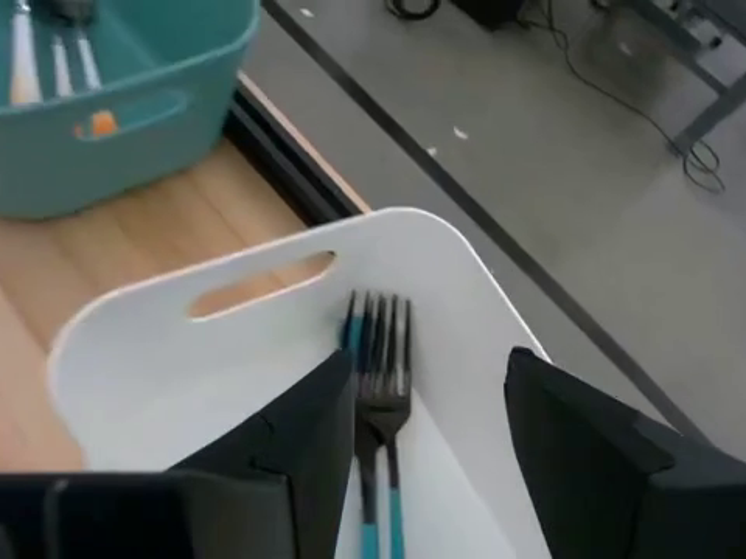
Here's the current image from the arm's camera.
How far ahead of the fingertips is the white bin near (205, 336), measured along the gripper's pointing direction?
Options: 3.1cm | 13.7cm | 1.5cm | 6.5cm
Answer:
6.5cm
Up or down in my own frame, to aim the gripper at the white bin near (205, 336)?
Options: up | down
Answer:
down
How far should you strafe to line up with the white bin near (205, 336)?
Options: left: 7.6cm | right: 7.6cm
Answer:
left: 7.6cm
